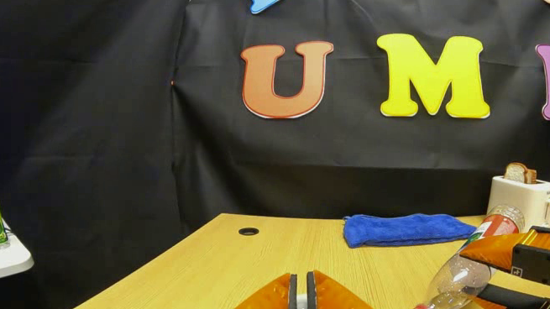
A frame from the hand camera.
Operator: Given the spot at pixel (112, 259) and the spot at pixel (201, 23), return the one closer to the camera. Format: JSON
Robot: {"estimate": "spot at pixel (112, 259)"}
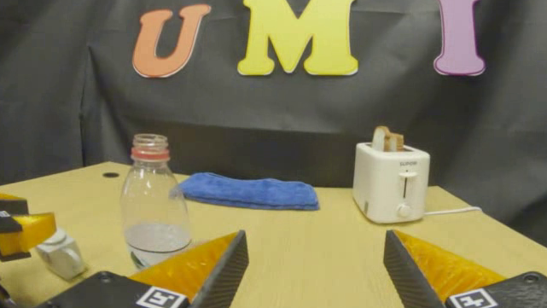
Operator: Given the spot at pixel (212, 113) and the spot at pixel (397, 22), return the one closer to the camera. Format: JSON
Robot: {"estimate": "spot at pixel (397, 22)"}
